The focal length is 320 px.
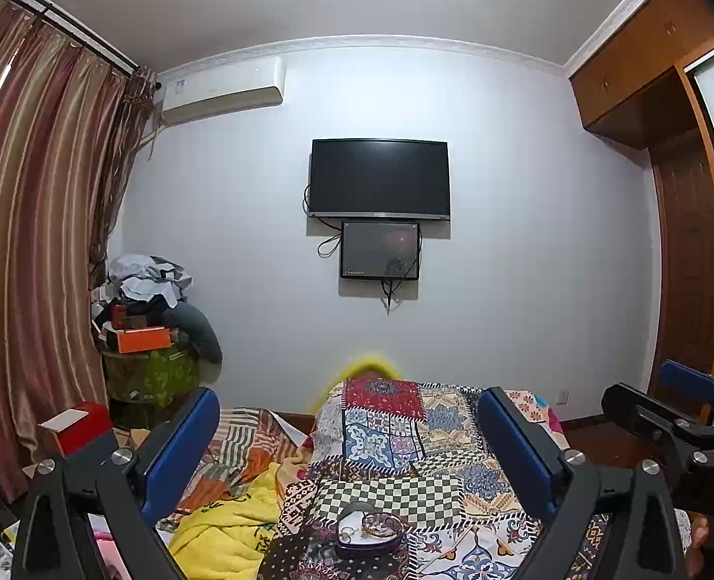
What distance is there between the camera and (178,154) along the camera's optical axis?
165.7 cm

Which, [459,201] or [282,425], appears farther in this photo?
[459,201]

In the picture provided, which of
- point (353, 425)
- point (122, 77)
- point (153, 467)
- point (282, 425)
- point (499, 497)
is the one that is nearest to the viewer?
point (153, 467)

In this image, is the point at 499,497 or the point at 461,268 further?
the point at 461,268

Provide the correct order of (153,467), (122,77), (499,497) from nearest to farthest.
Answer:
(153,467) → (499,497) → (122,77)

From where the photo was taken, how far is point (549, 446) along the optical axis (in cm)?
7.7

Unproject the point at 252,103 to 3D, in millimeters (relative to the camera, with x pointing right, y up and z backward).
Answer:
(-625, 1142, -1601)

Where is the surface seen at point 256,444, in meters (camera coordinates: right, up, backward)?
(-0.337, -0.520, -0.933)

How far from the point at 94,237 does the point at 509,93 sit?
271.2 cm

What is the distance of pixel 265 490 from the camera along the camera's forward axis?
59.3 centimetres

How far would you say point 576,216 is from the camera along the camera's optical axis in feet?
5.09

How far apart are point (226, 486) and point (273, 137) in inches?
66.99

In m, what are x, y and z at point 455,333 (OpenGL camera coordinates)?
(0.527, -0.230, -1.620)

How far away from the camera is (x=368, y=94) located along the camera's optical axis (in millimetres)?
1580

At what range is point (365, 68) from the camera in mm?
1571

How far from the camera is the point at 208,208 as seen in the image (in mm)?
1652

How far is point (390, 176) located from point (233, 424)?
133.9 centimetres

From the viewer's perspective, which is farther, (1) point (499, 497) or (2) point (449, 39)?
(2) point (449, 39)

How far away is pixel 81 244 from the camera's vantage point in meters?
1.22

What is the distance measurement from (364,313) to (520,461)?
5.107 feet

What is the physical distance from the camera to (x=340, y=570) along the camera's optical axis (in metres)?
0.30

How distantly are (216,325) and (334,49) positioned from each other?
1.86 meters

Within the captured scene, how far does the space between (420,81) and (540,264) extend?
1281mm
